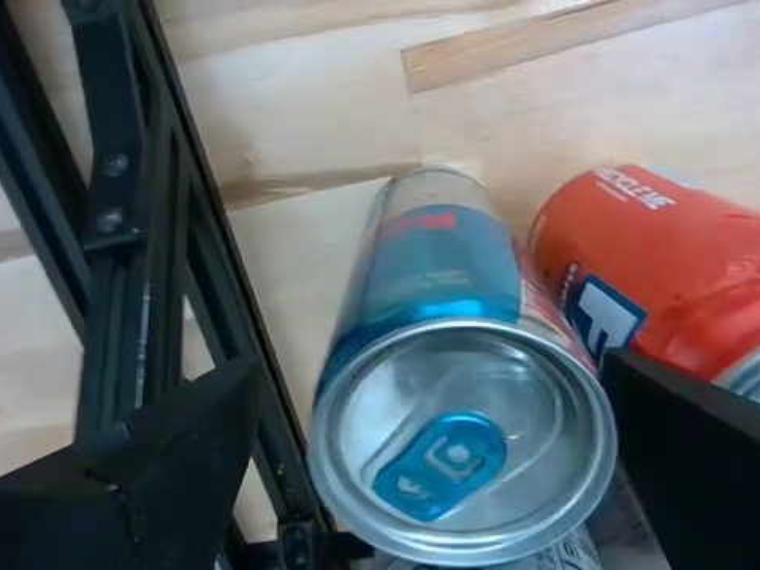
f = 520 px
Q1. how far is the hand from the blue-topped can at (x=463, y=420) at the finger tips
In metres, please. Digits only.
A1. 0.016

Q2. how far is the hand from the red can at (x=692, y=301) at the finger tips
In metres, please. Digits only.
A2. 0.062

